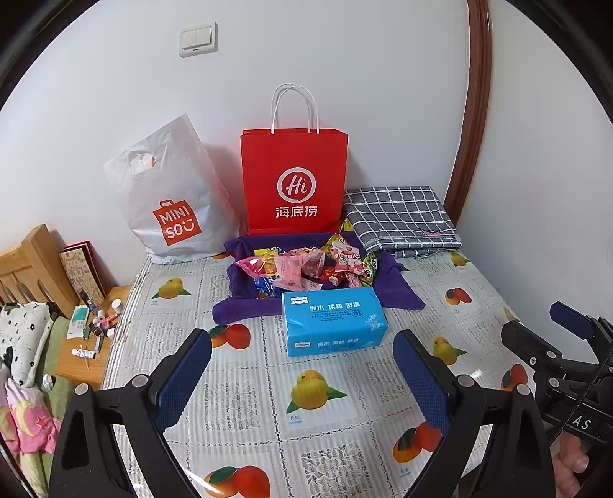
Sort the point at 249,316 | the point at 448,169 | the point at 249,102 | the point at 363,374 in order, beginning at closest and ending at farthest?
the point at 363,374 → the point at 249,316 → the point at 249,102 → the point at 448,169

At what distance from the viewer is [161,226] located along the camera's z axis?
1.449 ft

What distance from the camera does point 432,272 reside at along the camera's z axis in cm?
51.2

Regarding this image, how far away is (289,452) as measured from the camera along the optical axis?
22.5 cm

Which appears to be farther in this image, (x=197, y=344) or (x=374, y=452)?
(x=374, y=452)

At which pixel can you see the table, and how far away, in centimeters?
(245,406), 27.3 centimeters

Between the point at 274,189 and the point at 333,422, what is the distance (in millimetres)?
442

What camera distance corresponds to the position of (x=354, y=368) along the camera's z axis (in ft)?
1.077

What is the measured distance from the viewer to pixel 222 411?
10.35 inches

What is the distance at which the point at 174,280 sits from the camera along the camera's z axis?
0.457 meters

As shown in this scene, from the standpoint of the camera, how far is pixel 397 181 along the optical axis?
2.121 feet

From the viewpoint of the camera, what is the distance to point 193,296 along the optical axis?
43.0cm

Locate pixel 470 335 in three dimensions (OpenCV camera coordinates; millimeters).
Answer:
(332, 137, 360)

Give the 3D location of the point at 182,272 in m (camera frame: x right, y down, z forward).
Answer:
(-0.265, 0.015, 0.481)

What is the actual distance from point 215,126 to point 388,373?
605mm

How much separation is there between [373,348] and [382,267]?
0.667ft

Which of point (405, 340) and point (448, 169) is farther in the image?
point (448, 169)

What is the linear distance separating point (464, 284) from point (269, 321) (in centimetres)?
46.5
